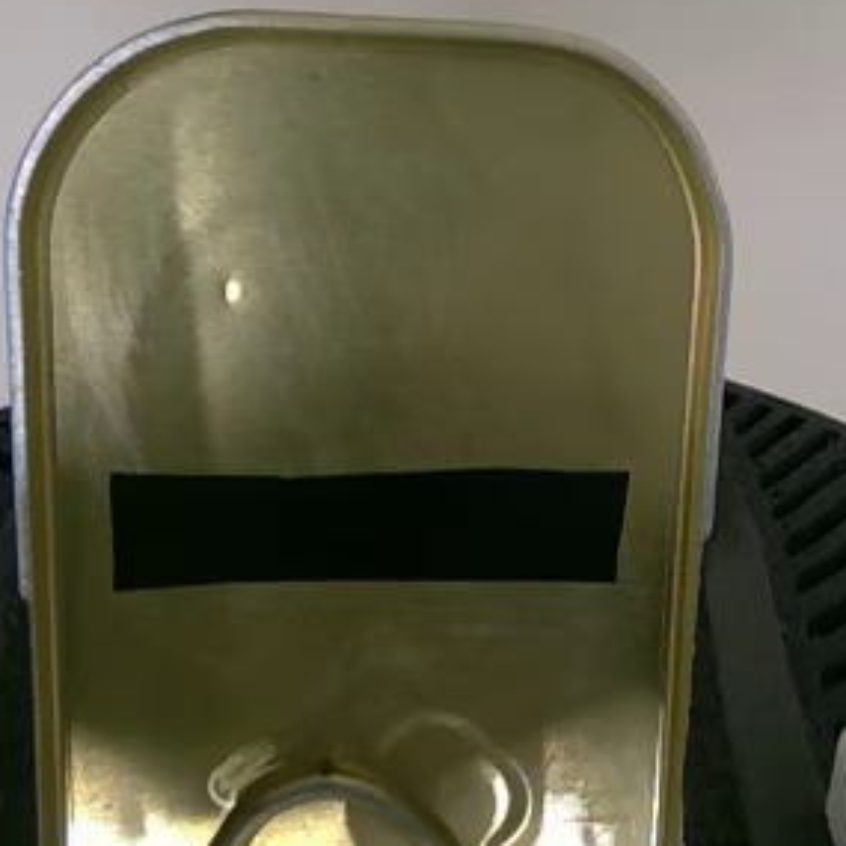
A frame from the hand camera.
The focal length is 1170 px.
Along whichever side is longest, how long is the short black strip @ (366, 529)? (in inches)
Estimated 1.6 inches.
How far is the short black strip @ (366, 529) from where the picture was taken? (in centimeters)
Maybe 9.4 centimeters.
